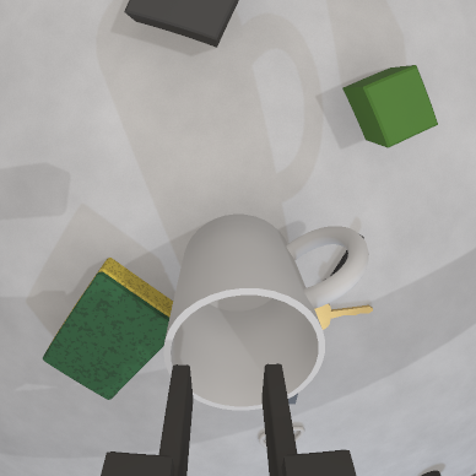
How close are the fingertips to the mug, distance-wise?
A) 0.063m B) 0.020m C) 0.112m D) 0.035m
C) 0.112m
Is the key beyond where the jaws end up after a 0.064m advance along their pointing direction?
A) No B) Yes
B) Yes
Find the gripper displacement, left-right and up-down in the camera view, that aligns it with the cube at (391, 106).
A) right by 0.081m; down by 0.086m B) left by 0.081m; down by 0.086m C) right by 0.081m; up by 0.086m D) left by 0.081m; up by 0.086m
C) right by 0.081m; up by 0.086m
